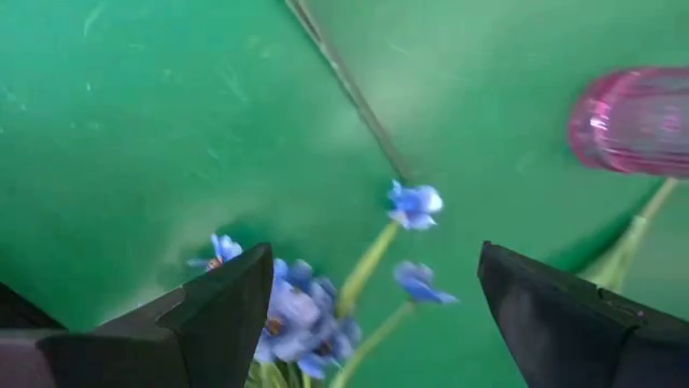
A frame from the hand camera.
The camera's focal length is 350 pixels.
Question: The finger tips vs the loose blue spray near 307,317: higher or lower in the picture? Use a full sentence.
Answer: In the picture, the finger tips appear higher than the loose blue spray near 307,317.

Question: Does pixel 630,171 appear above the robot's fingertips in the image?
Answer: Yes.

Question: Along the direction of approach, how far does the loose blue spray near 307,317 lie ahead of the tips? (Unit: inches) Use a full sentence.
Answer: The fingertips would come level with the loose blue spray near 307,317 after a forward move of 1.0in.

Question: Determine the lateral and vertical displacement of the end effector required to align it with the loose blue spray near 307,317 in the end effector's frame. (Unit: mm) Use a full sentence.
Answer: The sideways and vertical offset from the gripper's axis to the loose blue spray near 307,317 is 27mm left and 43mm down.

